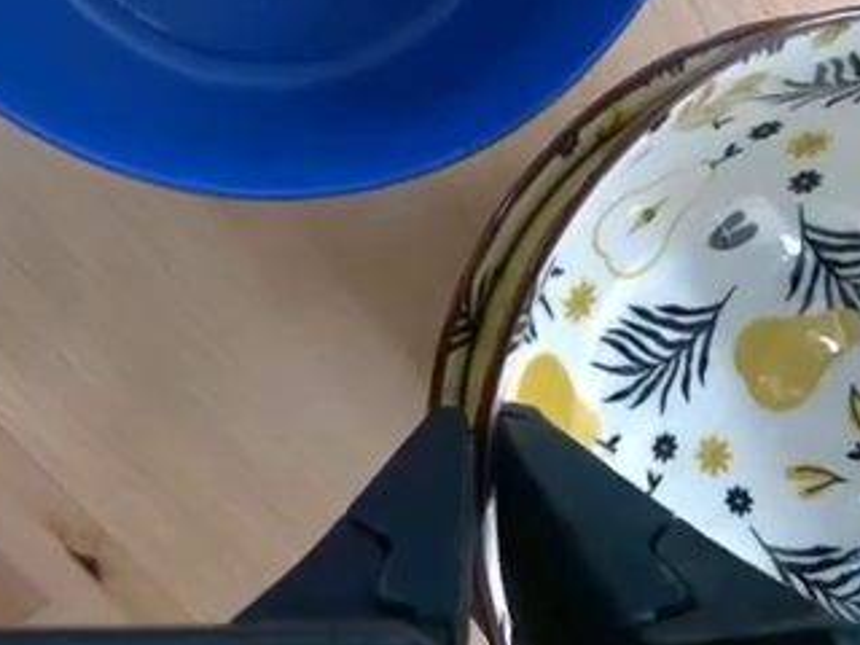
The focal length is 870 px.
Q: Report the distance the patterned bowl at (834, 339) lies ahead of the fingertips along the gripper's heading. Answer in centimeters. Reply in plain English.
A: Approx. 4.9 cm.
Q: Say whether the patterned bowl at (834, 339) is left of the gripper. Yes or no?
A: No
